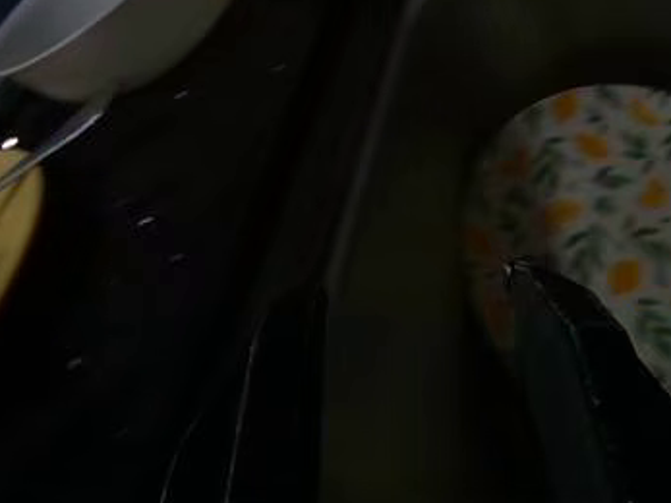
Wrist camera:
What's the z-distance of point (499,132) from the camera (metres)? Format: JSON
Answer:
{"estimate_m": 0.363}
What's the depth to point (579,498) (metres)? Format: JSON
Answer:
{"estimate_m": 0.074}
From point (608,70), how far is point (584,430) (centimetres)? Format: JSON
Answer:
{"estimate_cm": 33.7}
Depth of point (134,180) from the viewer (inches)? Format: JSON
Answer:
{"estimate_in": 12.3}
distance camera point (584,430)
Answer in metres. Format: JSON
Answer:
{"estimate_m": 0.076}
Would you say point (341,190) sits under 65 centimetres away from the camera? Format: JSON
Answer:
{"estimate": true}
